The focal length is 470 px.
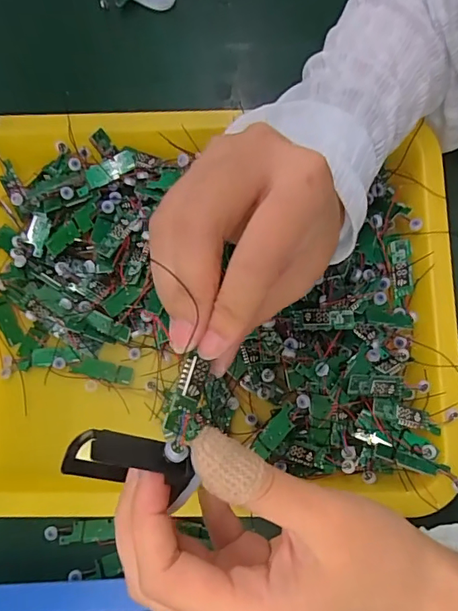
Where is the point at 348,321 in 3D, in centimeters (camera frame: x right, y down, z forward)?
(6.9, 1.1, 27.2)

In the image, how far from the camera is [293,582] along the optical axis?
0.470 feet

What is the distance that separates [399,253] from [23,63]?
34.8 cm

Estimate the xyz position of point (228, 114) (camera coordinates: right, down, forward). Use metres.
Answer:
(0.000, -0.125, 0.333)

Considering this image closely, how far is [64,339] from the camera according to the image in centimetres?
31.9

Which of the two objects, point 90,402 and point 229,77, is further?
point 229,77

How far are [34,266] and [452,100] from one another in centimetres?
29.1

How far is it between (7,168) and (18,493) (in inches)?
8.82

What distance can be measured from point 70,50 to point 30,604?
0.41m

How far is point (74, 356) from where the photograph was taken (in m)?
0.32

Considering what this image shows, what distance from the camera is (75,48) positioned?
1.375 ft

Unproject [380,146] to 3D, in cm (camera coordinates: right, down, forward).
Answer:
(8.1, -8.3, 26.2)

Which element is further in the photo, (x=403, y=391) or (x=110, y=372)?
(x=110, y=372)

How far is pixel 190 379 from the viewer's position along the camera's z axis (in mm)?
169

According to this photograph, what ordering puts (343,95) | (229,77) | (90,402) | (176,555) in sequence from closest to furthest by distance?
1. (176,555)
2. (343,95)
3. (90,402)
4. (229,77)

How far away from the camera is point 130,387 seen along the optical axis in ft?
1.02

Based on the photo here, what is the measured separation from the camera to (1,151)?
0.35 meters

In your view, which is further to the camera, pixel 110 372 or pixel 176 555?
pixel 110 372

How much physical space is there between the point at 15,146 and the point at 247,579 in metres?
0.32

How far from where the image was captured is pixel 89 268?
318mm

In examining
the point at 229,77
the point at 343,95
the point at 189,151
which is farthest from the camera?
the point at 229,77

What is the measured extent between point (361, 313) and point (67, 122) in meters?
0.23

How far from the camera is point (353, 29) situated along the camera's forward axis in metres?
0.28
